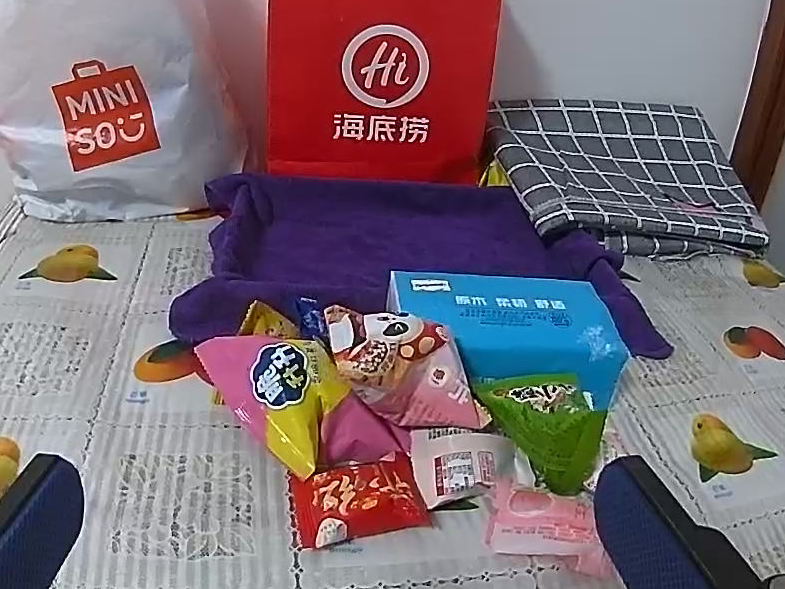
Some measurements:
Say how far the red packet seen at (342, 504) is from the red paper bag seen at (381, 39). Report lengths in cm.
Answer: 42.5cm
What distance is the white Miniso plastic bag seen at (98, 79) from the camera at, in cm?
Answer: 50.4cm
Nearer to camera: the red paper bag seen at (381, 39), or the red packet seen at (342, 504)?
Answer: the red packet
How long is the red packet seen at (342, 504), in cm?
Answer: 6.5cm
